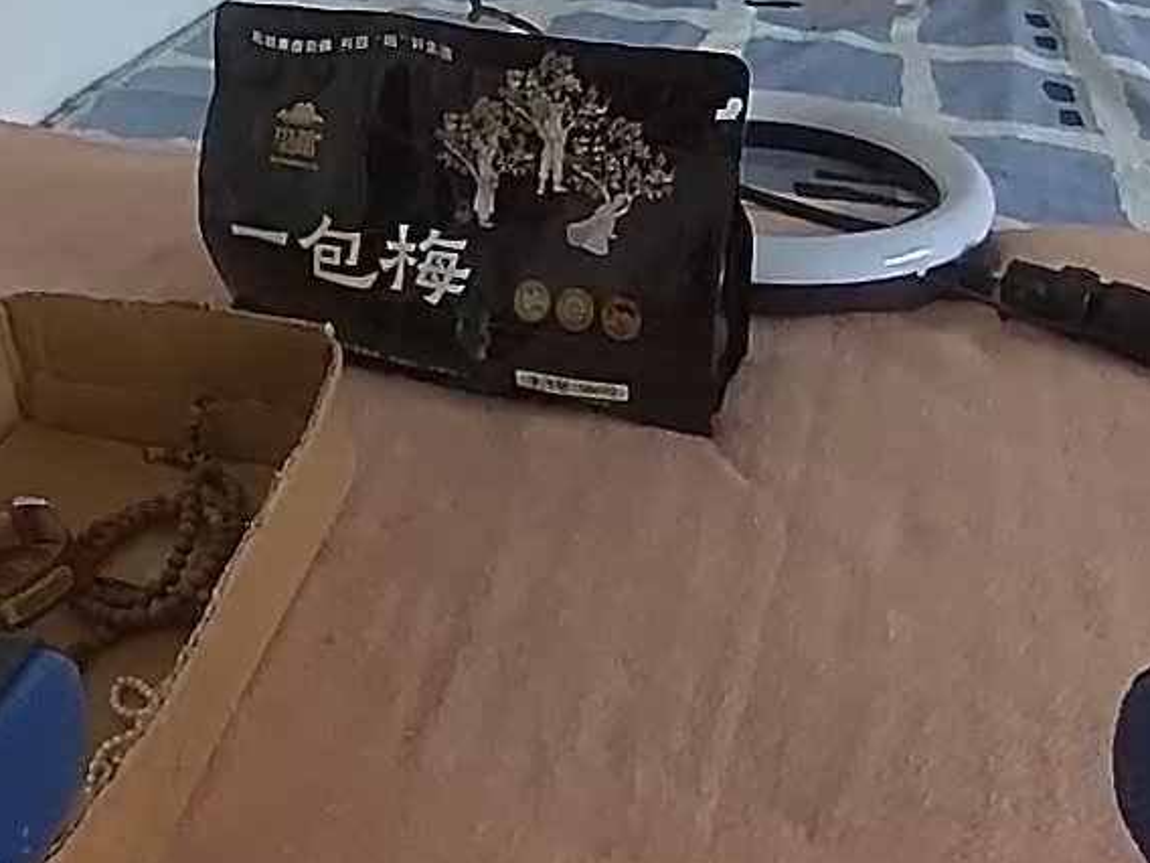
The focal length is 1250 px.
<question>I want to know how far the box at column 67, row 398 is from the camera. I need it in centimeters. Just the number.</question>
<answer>48.6</answer>
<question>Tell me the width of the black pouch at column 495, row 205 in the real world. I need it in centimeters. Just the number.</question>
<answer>14.6</answer>
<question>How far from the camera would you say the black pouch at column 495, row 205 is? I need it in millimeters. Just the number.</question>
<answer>501</answer>
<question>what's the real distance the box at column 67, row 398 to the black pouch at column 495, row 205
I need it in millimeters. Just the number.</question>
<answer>196</answer>
